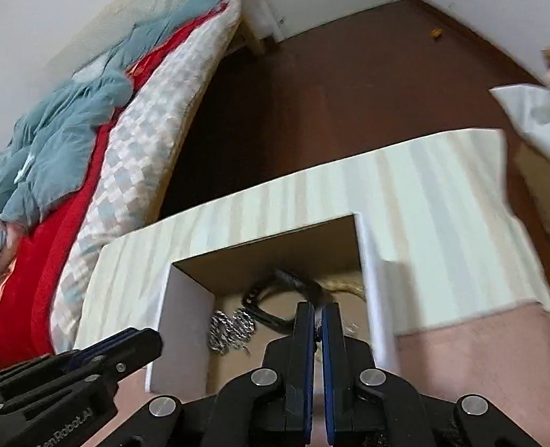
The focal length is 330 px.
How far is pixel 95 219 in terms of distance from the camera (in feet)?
1.820

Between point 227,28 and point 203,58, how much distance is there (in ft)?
1.309

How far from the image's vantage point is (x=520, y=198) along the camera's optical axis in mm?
653

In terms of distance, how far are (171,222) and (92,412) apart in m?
0.373

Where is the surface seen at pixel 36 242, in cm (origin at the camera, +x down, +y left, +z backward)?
(3.8, 53.9, -59.1)

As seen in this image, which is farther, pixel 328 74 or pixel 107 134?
pixel 328 74

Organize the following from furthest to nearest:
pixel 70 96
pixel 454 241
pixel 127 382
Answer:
pixel 70 96, pixel 127 382, pixel 454 241

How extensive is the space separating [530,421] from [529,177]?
2.060 ft

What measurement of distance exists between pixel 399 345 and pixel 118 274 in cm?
39.9

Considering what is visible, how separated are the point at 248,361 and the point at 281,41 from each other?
2256 millimetres

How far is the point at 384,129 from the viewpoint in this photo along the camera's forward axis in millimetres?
1033

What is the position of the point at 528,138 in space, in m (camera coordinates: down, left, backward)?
(-0.185, -0.527, -0.522)

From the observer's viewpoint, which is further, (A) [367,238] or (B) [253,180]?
(B) [253,180]

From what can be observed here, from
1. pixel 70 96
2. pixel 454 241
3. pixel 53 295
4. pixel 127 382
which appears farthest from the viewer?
pixel 70 96

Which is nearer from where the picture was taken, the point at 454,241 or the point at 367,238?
the point at 367,238

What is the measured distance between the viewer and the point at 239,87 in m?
1.797

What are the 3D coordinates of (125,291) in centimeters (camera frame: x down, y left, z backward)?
(9.2, 21.1, -42.0)

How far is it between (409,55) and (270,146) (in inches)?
30.35

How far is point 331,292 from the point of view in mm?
273

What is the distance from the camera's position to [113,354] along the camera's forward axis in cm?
14.3

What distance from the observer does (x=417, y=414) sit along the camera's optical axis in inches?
2.34

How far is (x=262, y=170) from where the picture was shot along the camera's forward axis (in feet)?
3.912

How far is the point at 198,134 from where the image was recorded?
162.9 cm
